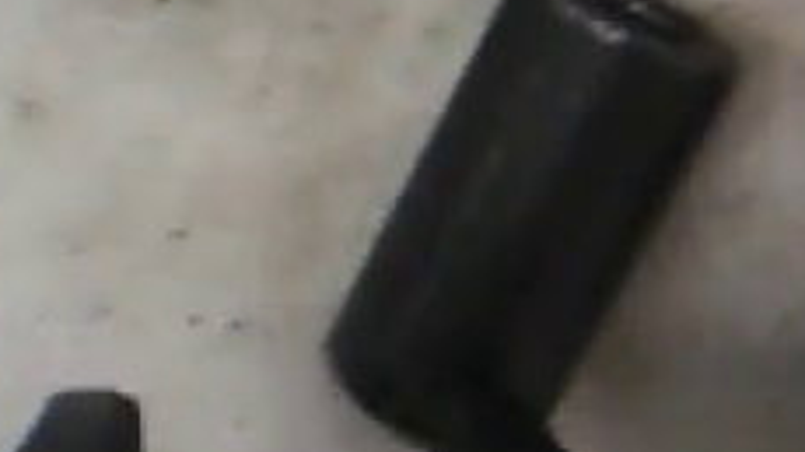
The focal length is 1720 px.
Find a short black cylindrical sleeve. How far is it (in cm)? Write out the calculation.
Position in the image: (533, 194)
Opposite edges: (422, 156), (629, 265)
Apparent size = sqrt((629 - 422)^2 + (265 - 156)^2) = 234 px
Physical size: about 1.6 cm
Depth = focal length * physical size / apparent size = 1720 * 1.6 / 234 = 11.8 cm
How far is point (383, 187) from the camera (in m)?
0.14
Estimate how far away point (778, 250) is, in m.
0.13
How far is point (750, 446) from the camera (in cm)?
13.3
